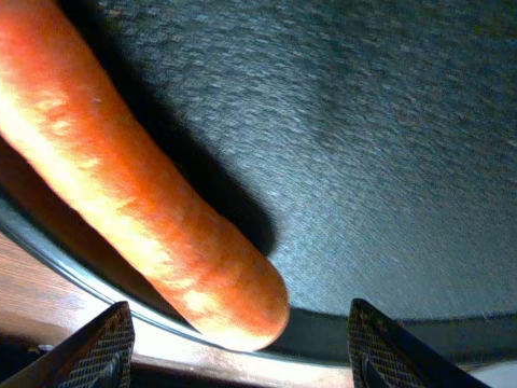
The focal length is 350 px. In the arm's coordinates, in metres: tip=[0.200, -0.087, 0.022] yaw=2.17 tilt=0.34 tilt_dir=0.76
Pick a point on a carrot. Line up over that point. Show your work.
Carrot: at (9, 43)
Spot straight below the gripper: (235, 225)
Gap right in the image ≈ -0.042 m
Gap up in the image ≈ 0.065 m
Image right, in the arm's axes = (cos(yaw), sin(yaw)) = (cos(2.17), sin(2.17)) = (-0.564, 0.826)
Image up, in the arm's axes = (-sin(yaw), cos(yaw)) = (-0.826, -0.564)
Move = gap right × image right + gap up × image up = -0.042 × (-0.564, 0.826) + 0.065 × (-0.826, -0.564) = (-0.030, -0.071) m
Goal = tip + move = (0.200, -0.087) + (-0.030, -0.071) = (0.170, -0.158) m
Distance to move = √((-0.030)² + (-0.071)²) = 0.077 m
Lined up to begin with (within 0.02 m)? 0.077 ≥ 0.02, so no
